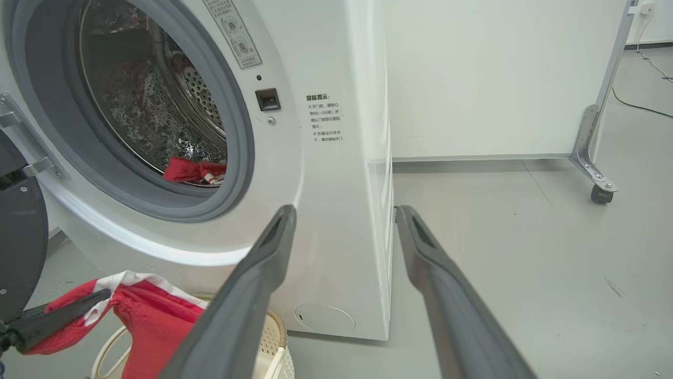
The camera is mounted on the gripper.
Input: Distance of the surface at (x=579, y=325) from the lens?
Output: 425 mm
Input: Need depth of the surface at (x=397, y=265) from the camera.
Output: 584 mm
Input: Give me the range from the camera to the surface at (x=132, y=29).
Output: 470 mm
